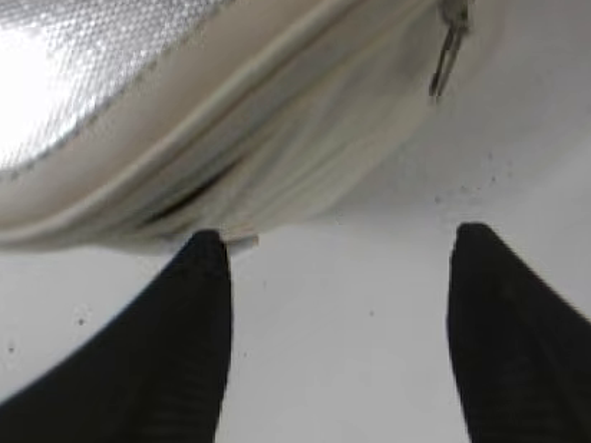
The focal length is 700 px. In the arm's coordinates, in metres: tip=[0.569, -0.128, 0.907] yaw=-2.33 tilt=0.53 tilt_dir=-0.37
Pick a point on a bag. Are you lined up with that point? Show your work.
Bag: pixel (164, 32)
Where the gripper would land: (413, 231)
Offset right in the picture ≈ -0.023 m
Offset up in the picture ≈ 0.042 m
Picture right, in the arm's axes = (cos(yaw), sin(yaw)) = (cos(-2.33), sin(-2.33)) = (-0.688, -0.725)
Picture up, in the arm's axes = (-sin(yaw), cos(yaw)) = (0.725, -0.688)
Move = offset right · picture right + offset up · picture up = -0.023 · (-0.688, -0.725) + 0.042 · (0.725, -0.688) = (0.046, -0.012) m
New position = tip + move = (0.569, -0.128) + (0.046, -0.012) = (0.615, -0.140) m
Distance to move = √(0.046² + (-0.012)²) = 0.048 m
Lined up (within 0.02 m)? 0.048 ≥ 0.02, so no
